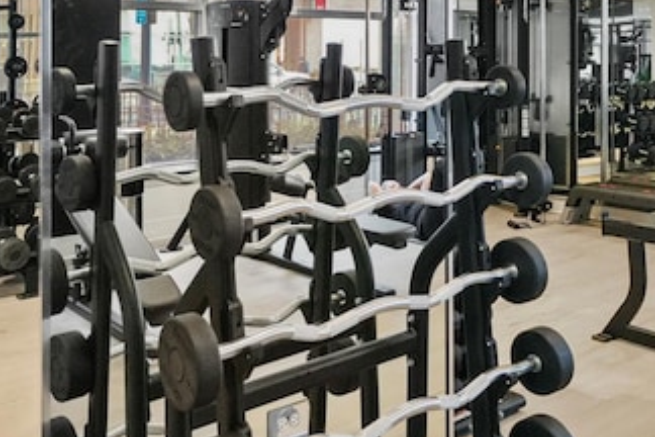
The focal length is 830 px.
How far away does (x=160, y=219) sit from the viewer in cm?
210

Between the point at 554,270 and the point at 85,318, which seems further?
the point at 554,270

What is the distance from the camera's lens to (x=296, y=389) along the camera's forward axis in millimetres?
1890

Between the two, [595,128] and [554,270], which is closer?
[554,270]

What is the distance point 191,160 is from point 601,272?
3542mm

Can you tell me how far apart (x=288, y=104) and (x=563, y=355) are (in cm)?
91

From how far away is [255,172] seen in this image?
6.94 feet

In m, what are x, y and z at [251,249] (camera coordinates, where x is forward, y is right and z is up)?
(2.21, -0.20, -0.08)

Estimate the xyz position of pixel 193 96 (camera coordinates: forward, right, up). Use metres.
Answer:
(1.52, -0.24, 0.22)

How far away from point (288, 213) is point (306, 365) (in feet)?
1.41

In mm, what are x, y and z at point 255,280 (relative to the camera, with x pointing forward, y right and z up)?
(2676, -227, -195)

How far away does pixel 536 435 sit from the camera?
2.00m

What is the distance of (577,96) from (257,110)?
16.5 feet

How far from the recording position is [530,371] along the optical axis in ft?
6.69

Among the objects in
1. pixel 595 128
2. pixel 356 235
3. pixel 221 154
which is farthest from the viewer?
pixel 595 128

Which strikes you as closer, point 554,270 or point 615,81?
point 554,270

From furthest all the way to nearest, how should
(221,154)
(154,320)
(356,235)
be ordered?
1. (356,235)
2. (154,320)
3. (221,154)

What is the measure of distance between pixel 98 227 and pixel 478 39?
5.73 m

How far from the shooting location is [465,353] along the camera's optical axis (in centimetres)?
210

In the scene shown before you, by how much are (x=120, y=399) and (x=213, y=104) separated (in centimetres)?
85

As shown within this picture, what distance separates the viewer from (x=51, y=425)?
172 centimetres

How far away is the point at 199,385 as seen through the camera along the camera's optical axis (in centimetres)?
140

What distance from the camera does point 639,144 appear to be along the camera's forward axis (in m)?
6.89
